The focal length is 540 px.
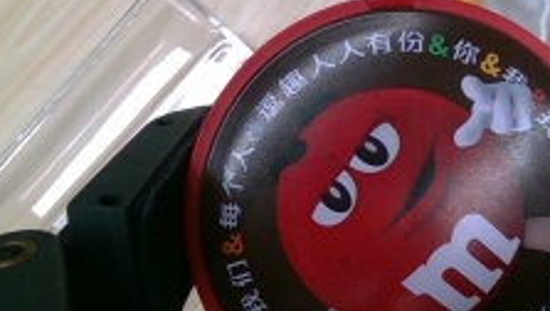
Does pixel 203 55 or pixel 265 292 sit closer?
pixel 265 292

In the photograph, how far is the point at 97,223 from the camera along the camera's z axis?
73mm

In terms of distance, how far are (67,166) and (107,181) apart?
246 mm

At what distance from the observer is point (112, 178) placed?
0.082 m

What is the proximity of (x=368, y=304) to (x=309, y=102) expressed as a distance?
0.031m

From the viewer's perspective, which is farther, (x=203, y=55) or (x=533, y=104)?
(x=203, y=55)

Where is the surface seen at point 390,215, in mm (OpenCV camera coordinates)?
(17, 9, 78)

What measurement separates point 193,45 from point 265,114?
22.2 centimetres

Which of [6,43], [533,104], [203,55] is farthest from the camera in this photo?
[6,43]

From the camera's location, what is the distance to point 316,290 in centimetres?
8.1

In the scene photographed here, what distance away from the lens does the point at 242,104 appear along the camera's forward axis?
81 mm

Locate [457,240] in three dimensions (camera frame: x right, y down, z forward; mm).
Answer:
(27, 13, 76)

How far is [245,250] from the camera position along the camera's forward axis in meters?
0.083

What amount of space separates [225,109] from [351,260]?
29 millimetres

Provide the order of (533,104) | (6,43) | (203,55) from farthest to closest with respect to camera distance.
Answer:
(6,43)
(203,55)
(533,104)

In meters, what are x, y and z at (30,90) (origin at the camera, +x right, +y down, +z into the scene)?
(-0.132, -0.036, 0.315)

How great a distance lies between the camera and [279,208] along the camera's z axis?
8.1 centimetres

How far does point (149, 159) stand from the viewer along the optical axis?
86 mm

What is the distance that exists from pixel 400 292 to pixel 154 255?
0.117 feet

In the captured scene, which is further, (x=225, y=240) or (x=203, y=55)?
(x=203, y=55)

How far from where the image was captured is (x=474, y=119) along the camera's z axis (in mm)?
74

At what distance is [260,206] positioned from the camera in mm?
82

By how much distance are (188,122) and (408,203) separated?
0.139 ft
